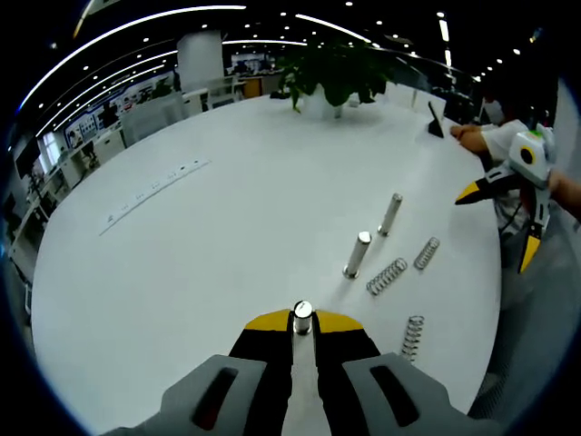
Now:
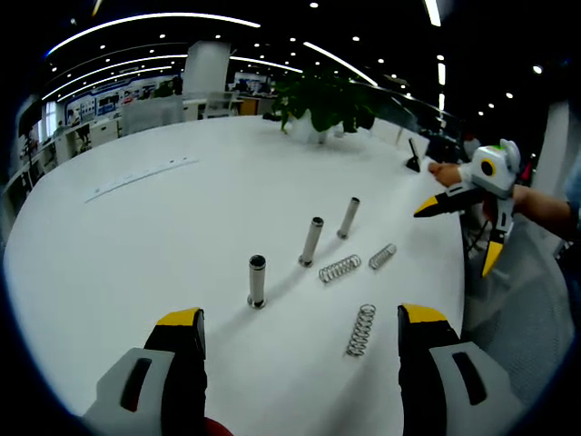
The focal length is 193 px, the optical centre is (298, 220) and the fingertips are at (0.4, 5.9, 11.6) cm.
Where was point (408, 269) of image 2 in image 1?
[452, 264]
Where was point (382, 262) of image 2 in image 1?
[427, 259]
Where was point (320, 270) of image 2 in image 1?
[368, 282]
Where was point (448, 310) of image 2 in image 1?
[489, 305]
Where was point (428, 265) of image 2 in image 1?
[469, 256]
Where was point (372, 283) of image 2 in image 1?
[419, 287]
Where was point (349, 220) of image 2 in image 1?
[390, 218]
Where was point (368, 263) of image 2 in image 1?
[413, 264]
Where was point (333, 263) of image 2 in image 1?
[380, 273]
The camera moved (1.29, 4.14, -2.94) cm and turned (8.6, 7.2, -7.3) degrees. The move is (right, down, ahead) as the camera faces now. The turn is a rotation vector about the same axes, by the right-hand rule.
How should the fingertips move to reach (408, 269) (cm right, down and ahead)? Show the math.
In image 1: (452, 264)
Lens distortion: too large to triangulate
Estimated depth ≈ 23.0 cm
Right of the camera ≈ 15.2 cm
Down from the camera ≈ 6.7 cm
From the fingertips = (right, down, depth) − fingertips = (15.2, 6.7, 23.0) − (0.4, 5.9, 11.6) = (14.8, 0.8, 11.4) cm
Between the fingers? no
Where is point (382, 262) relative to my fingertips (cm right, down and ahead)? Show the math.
In image 1: (427, 259)
Lens distortion: too large to triangulate
Estimated depth ≈ 22.5 cm
Right of the camera ≈ 10.7 cm
Down from the camera ≈ 5.3 cm
From the fingertips = (right, down, depth) − fingertips = (10.7, 5.3, 22.5) − (0.4, 5.9, 11.6) = (10.3, -0.6, 10.9) cm
Between the fingers? no
